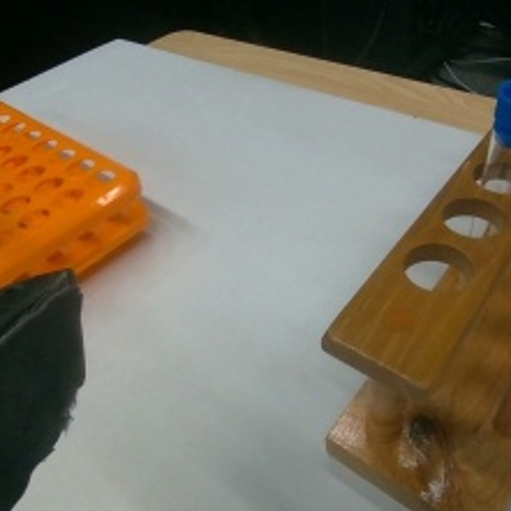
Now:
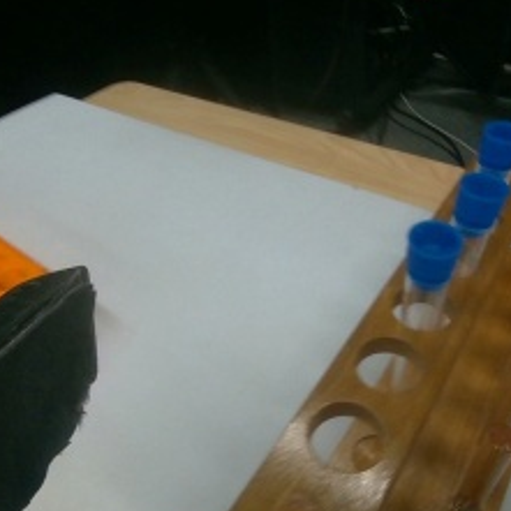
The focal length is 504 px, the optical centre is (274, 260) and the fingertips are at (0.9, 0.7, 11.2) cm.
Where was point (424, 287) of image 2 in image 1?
[510, 144]
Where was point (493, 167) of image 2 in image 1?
out of view
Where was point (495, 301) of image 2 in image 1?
out of view
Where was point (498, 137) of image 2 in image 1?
out of view
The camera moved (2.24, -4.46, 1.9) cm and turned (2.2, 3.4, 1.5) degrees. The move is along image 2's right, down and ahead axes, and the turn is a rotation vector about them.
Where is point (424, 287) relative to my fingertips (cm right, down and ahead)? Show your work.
In image 1: (510, 144)
Lens distortion: small
With the camera's turn undone = (510, 144) rotated by (-2.2, -3.4, -1.5) degrees = (470, 161)
Disparity in y = 161 - 287 = -126 px
Pixels from centre = 161 - 260 = -99 px
Depth = (focal length * move down - pixels from centre * move ahead) / disparity = (504 * (-4.46) - (-99) * 1.9) / (-126) = (-2247.84 - (-188.1)) / (-126) = -2059.74 / (-126) = 16.3 cm
Right of the camera = (x - centre x) * depth / focal length = (424 - 274) * 16.3 / 504 = 4.9 cm
Down from the camera = (y - centre y) * depth / focal length = (287 - 260) * 16.3 / 504 = 0.9 cm
From the fingertips = (right, down, depth) - fingertips = (4.9, 0.9, 16.3) - (0.9, 0.7, 11.2) = (4.0, 0.2, 5.1) cm
Between the fingers? no
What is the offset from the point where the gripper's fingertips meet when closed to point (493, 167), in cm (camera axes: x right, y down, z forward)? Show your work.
In image 1: out of view, so can't triangulate
Depth by eye: about 19.9 cm
Right of the camera = (x - centre x) * depth / focal length = (493 - 274) * 19.9 / 504 = 8.6 cm
Down from the camera = (y - centre y) * depth / focal length = (167 - 260) * 19.9 / 504 = -3.7 cm
From the fingertips = (right, down, depth) - fingertips = (8.6, -3.7, 19.9) - (0.9, 0.7, 11.2) = (7.7, -4.4, 8.7) cm
Between the fingers? no
